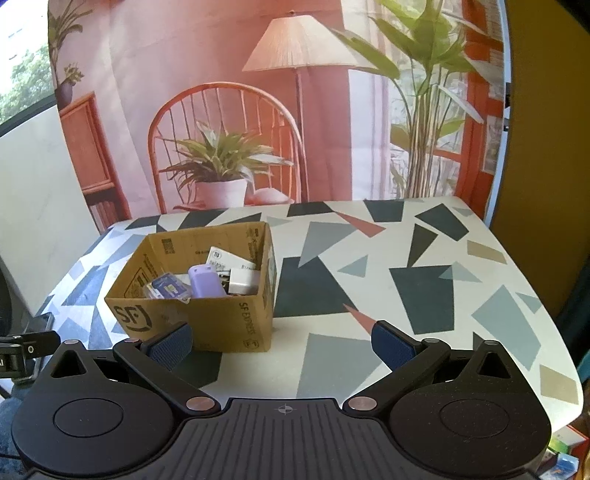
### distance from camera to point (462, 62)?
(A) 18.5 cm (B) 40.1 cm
(B) 40.1 cm

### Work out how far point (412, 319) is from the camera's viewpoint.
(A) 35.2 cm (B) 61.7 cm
(A) 35.2 cm

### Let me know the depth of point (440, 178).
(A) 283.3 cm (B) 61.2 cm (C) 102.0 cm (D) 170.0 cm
(B) 61.2 cm

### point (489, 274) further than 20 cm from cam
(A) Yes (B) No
(A) Yes

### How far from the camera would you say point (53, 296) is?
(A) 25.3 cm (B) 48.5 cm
(B) 48.5 cm

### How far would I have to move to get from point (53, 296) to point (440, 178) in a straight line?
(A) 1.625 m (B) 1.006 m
(B) 1.006 m

